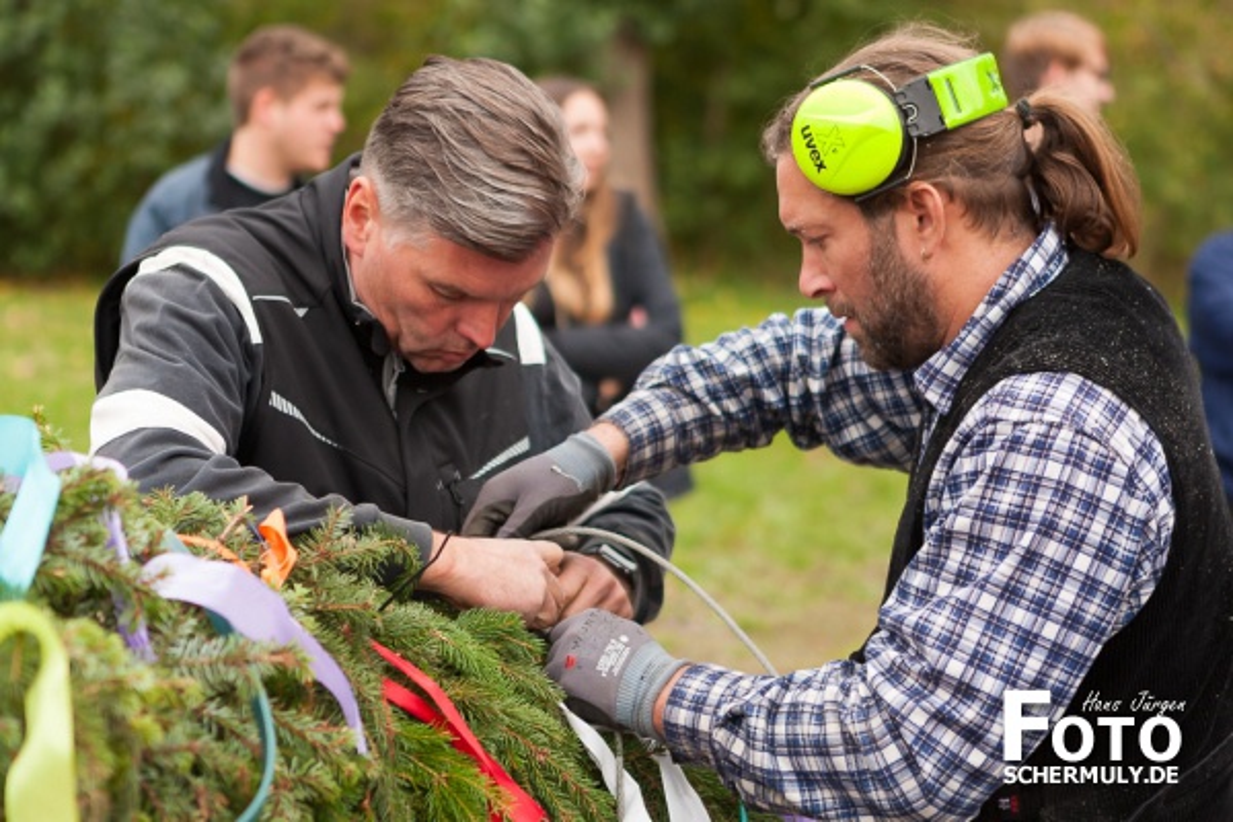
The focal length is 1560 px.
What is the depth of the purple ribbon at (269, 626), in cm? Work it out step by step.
Edge pixels: (143, 566), (365, 741)
Real size ≈ 35.0 cm
Apparent size = √((365 - 143)² + (741 - 566)²) = 283 px
Distance from the camera = focal length × real size / apparent size = 1560 × 35.0 / 283 = 192.9 cm
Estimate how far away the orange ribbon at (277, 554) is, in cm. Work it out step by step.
Edge pixels: (274, 509), (279, 588)
Real size ≈ 11.1 cm
Apparent size = √((279 - 274)² + (588 - 509)²) = 79 px
Distance from the camera = focal length × real size / apparent size = 1560 × 11.1 / 79 = 219.2 cm
